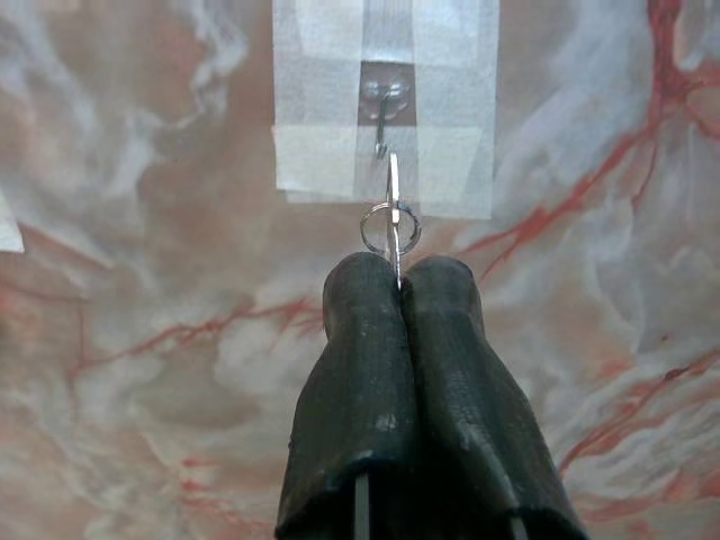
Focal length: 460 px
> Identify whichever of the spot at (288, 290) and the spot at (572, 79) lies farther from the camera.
The spot at (288, 290).
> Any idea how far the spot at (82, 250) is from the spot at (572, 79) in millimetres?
Approximately 226 mm.
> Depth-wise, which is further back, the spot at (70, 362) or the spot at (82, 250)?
The spot at (70, 362), I'd say.
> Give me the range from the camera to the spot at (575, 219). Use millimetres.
The camera is 217 mm from the spot at (575, 219).
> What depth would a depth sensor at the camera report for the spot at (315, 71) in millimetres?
Estimated at 175 mm.
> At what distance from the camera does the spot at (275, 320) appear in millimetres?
The camera is 234 mm from the spot at (275, 320).
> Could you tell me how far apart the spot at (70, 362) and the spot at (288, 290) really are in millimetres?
I get 125 mm.
